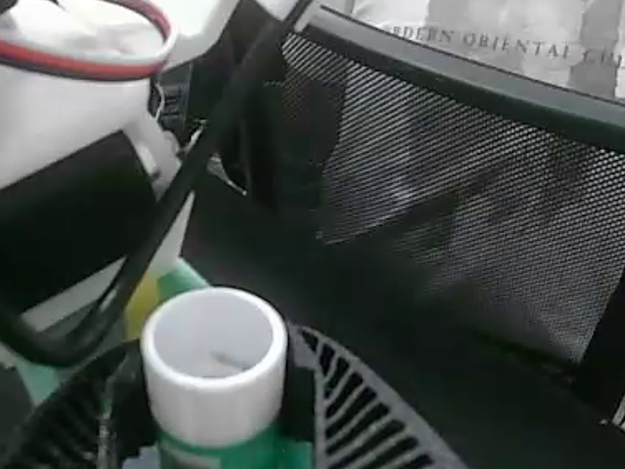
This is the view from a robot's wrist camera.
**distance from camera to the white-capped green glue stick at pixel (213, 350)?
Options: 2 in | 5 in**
5 in

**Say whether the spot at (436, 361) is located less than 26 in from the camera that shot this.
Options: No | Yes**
Yes

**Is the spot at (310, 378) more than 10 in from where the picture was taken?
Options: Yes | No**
No

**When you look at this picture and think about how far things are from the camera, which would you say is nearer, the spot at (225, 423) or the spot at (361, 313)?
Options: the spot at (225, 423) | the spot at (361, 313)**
the spot at (225, 423)

